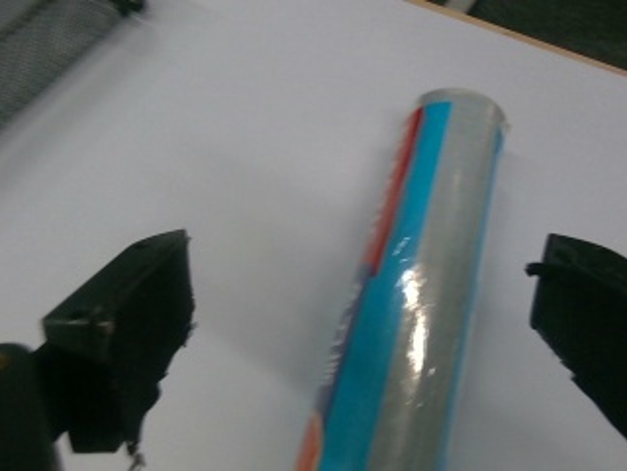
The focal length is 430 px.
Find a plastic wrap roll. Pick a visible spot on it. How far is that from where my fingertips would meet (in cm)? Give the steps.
Where the fingertips would meet: pixel (352, 260), depth ≈ 11.2 cm
Plastic wrap roll: pixel (381, 418), depth ≈ 16.0 cm
Forward = object depth - fingertip depth = 16.0 - 11.2 = 4.8 cm
Right of the fingertips ≈ 1.5 cm
Down from the fingertips ≈ 6.2 cm
Distance = sqrt(forward^2 + right^2 + down^2) = sqrt(4.8^2 + 1.5^2 + 6.2^2) = 8.0 cm
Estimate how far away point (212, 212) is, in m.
0.262
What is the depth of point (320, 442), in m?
0.161
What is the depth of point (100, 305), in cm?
6.3
